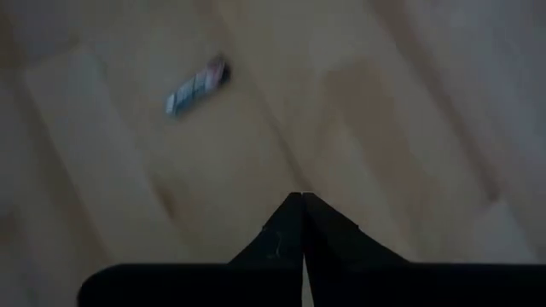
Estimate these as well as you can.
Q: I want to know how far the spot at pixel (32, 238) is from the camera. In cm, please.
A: 16 cm.
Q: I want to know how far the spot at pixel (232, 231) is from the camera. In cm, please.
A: 18 cm.
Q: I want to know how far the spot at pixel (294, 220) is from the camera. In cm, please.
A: 8 cm.
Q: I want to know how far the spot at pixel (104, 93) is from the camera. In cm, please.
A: 18 cm.
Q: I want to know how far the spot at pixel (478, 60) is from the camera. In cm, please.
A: 22 cm.
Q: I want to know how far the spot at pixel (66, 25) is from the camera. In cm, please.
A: 18 cm.
